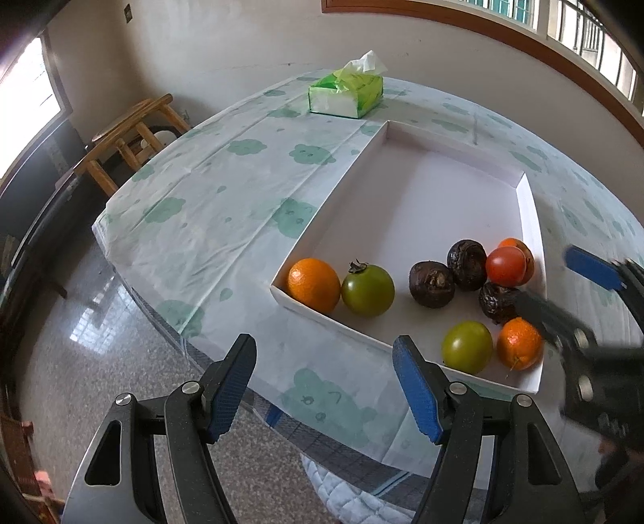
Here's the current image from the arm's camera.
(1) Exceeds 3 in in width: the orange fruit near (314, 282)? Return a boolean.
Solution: False
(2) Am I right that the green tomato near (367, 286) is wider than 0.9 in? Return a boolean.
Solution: True
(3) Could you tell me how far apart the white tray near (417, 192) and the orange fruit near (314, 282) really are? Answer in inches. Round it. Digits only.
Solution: 7
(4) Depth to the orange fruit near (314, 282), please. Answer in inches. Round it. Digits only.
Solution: 6
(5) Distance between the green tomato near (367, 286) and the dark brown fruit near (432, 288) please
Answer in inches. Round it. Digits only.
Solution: 2
